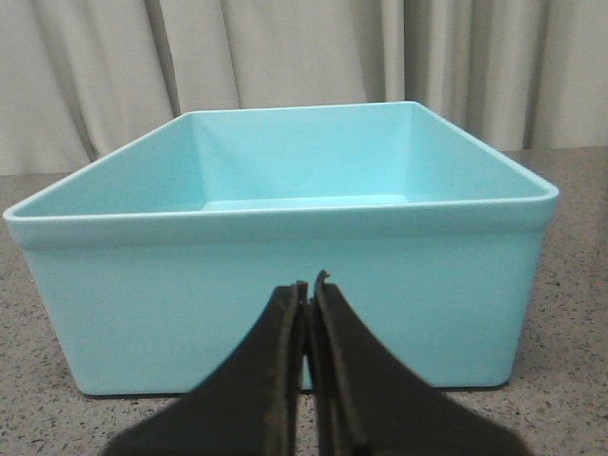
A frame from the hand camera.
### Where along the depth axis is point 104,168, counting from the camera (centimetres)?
29.2 centimetres.

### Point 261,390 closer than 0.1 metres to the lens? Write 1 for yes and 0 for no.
1

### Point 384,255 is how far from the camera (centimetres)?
The camera is 19.8 centimetres from point 384,255.

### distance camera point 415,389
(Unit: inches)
Looks like 2.7 inches.

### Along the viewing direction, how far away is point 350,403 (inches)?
The camera is 2.6 inches from point 350,403.

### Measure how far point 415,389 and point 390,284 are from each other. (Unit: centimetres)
Estimated: 13.6 centimetres.

